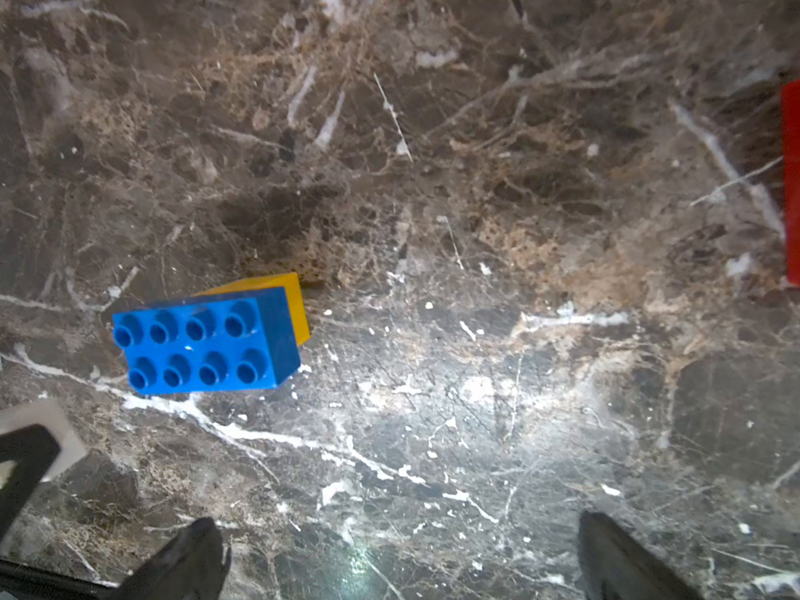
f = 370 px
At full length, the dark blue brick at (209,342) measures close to 2.6 in.
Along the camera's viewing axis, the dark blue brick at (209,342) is 5.2 in out.
